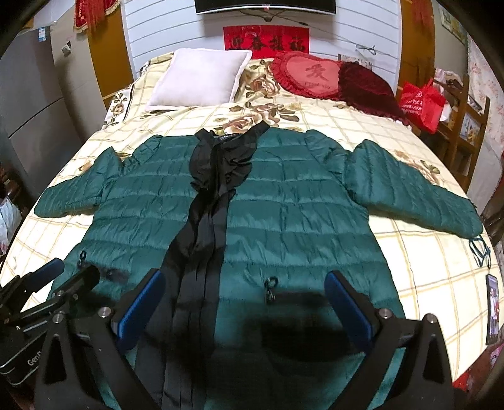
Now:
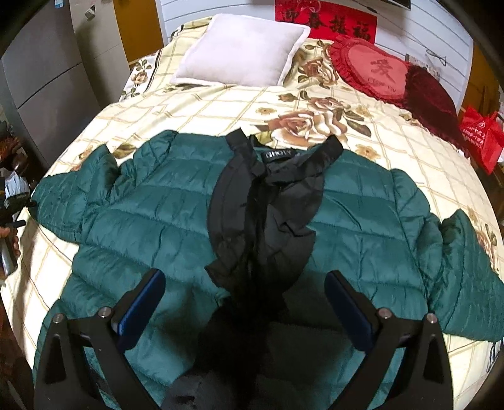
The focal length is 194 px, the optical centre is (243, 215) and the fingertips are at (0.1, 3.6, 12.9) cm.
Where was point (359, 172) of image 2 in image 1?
[279, 135]
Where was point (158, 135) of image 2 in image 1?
[150, 138]
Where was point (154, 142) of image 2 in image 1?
[148, 142]
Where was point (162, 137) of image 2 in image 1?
[153, 138]
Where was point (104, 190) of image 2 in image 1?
[119, 168]
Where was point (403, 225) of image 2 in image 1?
[313, 153]
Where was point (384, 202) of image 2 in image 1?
[297, 145]
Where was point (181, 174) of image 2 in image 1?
[169, 155]
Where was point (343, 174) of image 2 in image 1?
[268, 138]
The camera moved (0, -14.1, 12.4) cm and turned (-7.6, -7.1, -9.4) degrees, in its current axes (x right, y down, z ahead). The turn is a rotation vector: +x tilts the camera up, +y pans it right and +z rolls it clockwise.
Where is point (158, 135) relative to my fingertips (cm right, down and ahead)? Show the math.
Match in image 1: (150, 138)
Lens distortion: too large to triangulate
Depth by eye ≈ 27.5 cm
Right of the camera ≈ -13.8 cm
Down from the camera ≈ -13.2 cm
Offset = (right, down, depth) - fingertips = (-13.8, -13.2, 27.5) - (0.1, 3.6, 12.9) = (-13.9, -16.8, 14.6) cm
Between the fingers? no
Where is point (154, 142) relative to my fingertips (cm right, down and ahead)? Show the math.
Match in image 1: (148, 142)
Lens distortion: too large to triangulate
Depth by eye ≈ 27.0 cm
Right of the camera ≈ -14.2 cm
Down from the camera ≈ -11.8 cm
Offset = (right, down, depth) - fingertips = (-14.2, -11.8, 27.0) - (0.1, 3.6, 12.9) = (-14.3, -15.4, 14.1) cm
Between the fingers? no
